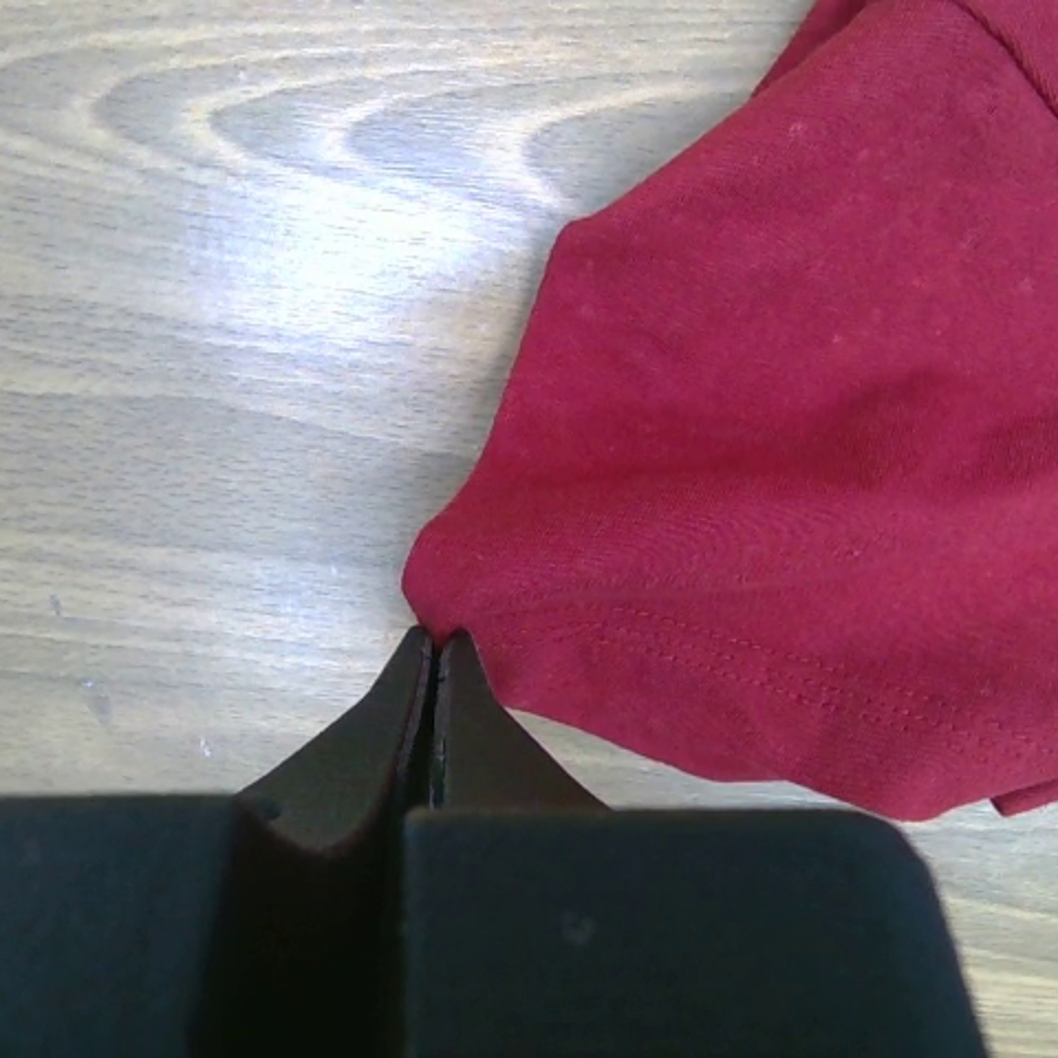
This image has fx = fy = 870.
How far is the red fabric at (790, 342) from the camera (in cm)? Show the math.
Actual size ≈ 14.9 cm
Edge pixels: (790, 49), (790, 779)
Apparent size = 779 − 49 = 730 px
Depth = focal length × actual size / apparent size = 870 × 14.9 / 730 = 17.8 cm
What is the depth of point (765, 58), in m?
0.17
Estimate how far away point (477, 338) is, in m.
0.18
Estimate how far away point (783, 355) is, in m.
0.17
